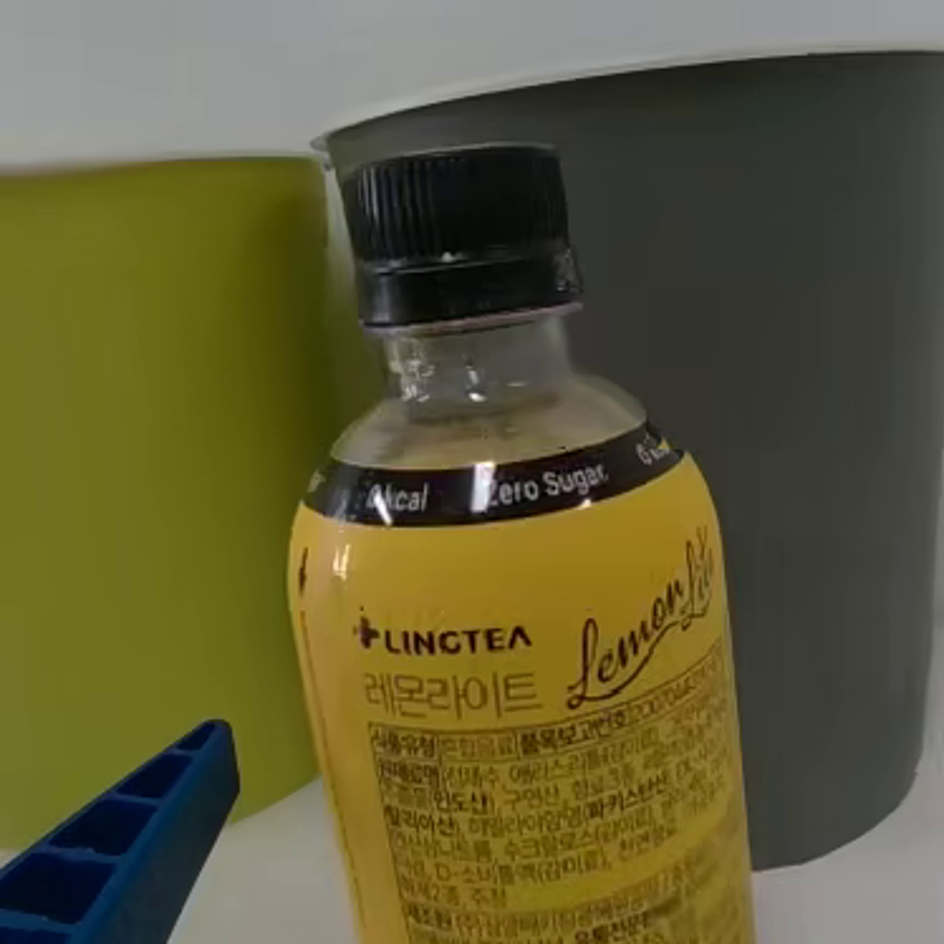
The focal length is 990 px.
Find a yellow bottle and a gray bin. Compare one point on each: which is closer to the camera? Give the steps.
Yellow bottle: pixel (511, 637), depth ~ 11.6 cm
Gray bin: pixel (783, 278), depth ~ 24.5 cm
Depths: 11.6 < 24.5
Closer to the camera: yellow bottle
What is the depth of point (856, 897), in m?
0.28
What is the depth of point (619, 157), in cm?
22.9
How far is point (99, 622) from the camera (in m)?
0.32
